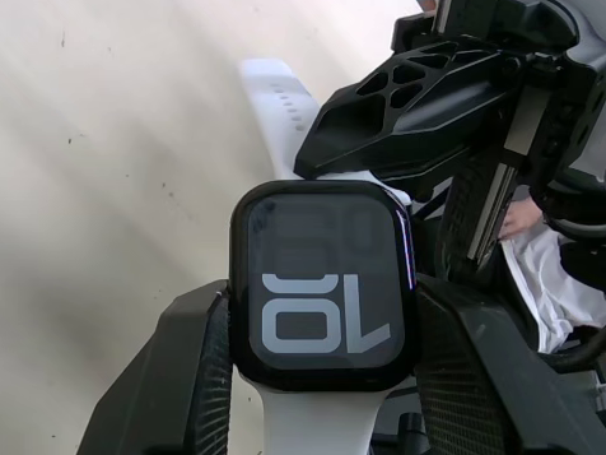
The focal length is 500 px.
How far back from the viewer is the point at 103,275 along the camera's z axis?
0.163m

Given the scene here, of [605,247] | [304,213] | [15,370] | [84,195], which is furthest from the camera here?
[605,247]

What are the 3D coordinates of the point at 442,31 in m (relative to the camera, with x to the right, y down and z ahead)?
(0.037, -0.052, 0.136)

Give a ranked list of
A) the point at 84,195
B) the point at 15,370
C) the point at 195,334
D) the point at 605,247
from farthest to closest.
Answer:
the point at 605,247
the point at 84,195
the point at 15,370
the point at 195,334

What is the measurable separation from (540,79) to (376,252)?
71 mm

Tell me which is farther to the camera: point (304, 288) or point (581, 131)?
point (581, 131)

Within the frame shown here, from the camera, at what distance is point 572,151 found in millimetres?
142

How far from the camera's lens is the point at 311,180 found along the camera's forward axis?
101 millimetres

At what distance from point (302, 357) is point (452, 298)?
2.7 centimetres

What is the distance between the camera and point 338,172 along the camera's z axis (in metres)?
0.108

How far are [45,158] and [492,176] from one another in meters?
0.141

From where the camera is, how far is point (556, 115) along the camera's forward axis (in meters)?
0.132

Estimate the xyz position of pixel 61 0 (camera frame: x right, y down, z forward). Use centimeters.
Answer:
(-9.3, -8.7, 19.3)

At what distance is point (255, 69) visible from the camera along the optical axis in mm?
171

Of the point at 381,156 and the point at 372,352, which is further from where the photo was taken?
the point at 381,156

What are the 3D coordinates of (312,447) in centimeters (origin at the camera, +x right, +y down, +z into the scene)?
(0.2, 4.0, 9.1)

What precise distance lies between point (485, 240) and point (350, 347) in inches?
3.57

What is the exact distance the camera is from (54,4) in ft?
0.623

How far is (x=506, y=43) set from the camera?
13.4cm

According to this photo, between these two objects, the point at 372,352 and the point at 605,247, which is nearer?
the point at 372,352

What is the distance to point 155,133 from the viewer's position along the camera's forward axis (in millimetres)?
204

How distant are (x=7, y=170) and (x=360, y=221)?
0.387ft

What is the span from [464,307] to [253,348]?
0.035 metres
